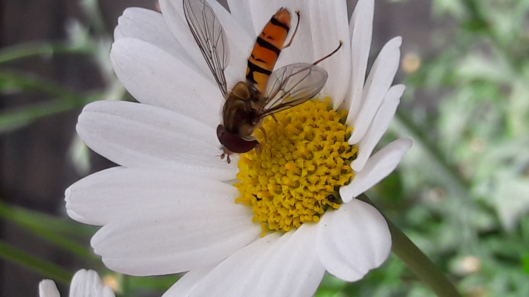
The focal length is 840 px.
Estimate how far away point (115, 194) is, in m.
0.059
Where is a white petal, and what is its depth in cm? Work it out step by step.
Pixel: (139, 192)
Opposite edges: (66, 198), (234, 187)
Apparent size = √((234 - 66)² + (198 - 187)²) = 168 px
Real size ≈ 1.2 cm
Depth = focal length × real size / apparent size = 840 × 1.2 / 168 = 6.0 cm
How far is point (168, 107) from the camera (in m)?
0.064
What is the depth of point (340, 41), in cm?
5.7
